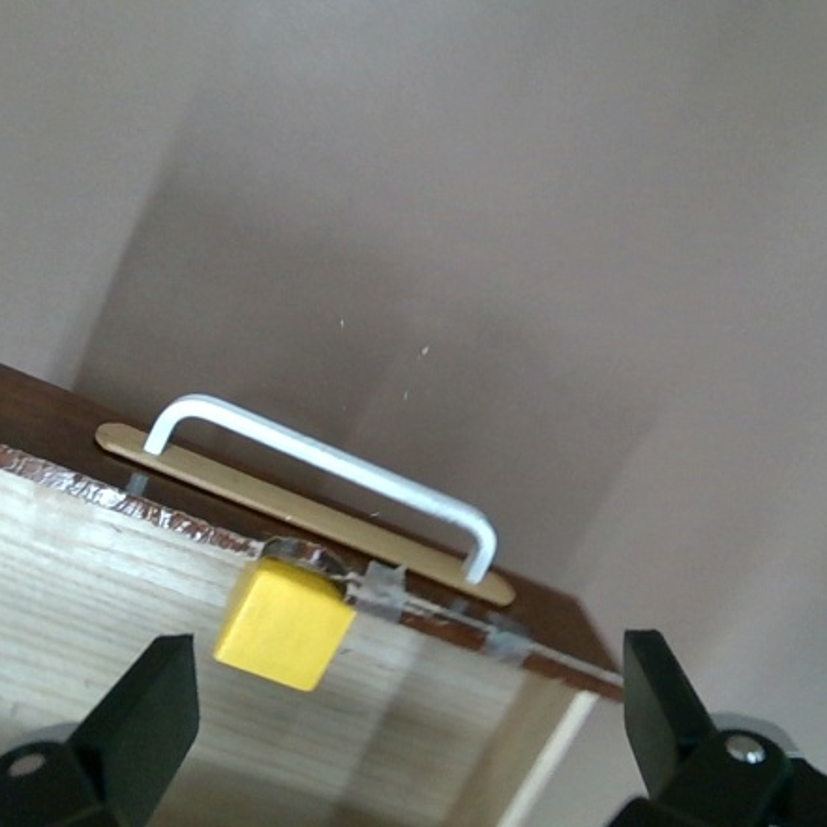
Operator: If y coordinates were measured upward from the bottom edge of the photo, which of the handle at (330, 460) or the block at (285, 621) would have the larger y?
Robot: the handle
Operator: Measuring the gap starting at the gripper and ending at the handle at (330, 460), which direction would the ruler point, from the camera's view, left or right?
Robot: left
